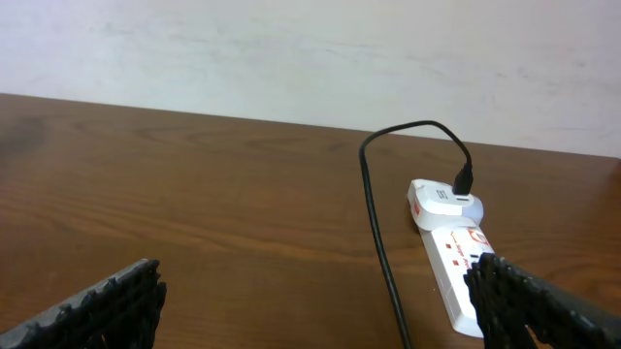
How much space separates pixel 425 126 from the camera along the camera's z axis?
0.60 metres

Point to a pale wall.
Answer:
(290, 48)

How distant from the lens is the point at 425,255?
33.7cm

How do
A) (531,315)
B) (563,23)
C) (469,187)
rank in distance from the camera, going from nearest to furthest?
(531,315)
(469,187)
(563,23)

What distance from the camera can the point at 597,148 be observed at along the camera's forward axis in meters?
0.60

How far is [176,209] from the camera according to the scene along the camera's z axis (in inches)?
14.77

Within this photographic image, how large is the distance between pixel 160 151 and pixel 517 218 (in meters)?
0.52

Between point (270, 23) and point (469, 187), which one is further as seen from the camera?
point (270, 23)

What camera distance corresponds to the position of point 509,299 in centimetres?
7.8

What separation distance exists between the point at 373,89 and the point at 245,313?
44.8 centimetres

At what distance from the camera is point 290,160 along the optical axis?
19.47 inches

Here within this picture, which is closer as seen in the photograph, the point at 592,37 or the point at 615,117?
the point at 592,37

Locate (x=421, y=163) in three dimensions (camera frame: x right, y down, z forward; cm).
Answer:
(18.6, -1.6, 51.2)

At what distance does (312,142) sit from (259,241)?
258 millimetres

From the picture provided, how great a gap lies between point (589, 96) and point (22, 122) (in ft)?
3.29

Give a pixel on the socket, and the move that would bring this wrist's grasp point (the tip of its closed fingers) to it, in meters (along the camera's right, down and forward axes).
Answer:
(456,271), offset (0.138, 0.057, 0.195)

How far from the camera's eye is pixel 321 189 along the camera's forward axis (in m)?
0.43

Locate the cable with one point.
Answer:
(382, 262)

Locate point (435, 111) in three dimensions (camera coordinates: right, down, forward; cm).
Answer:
(23.9, -11.6, 58.8)

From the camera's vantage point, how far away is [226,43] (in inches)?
21.83
